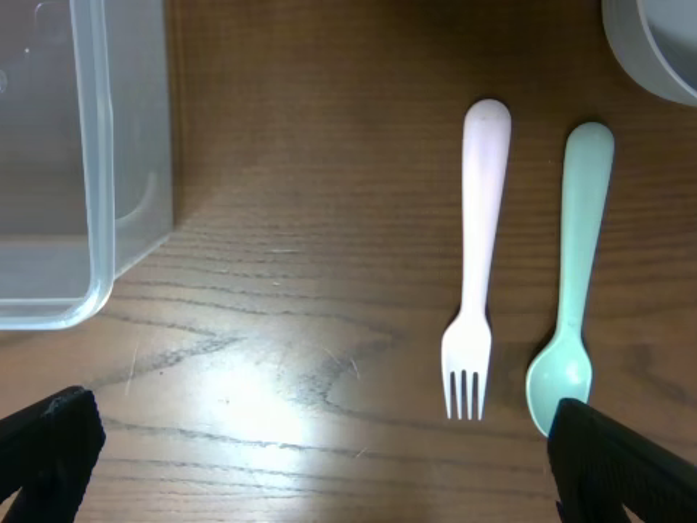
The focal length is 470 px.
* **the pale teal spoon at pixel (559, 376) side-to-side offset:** 13 cm right.
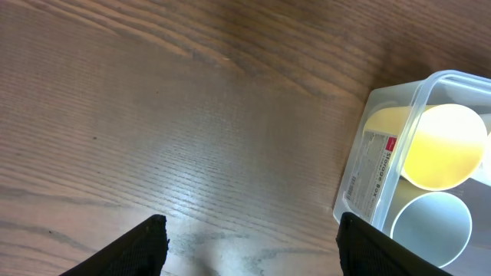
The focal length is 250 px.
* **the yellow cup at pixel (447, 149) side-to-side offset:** 18 cm right.
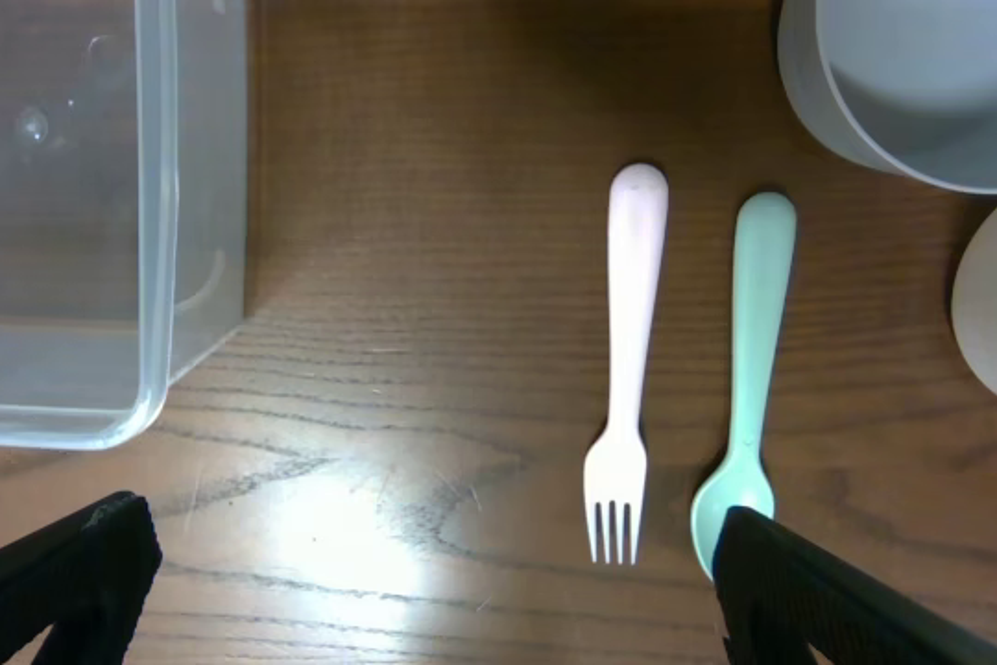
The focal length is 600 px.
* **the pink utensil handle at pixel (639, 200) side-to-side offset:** 8 cm right.
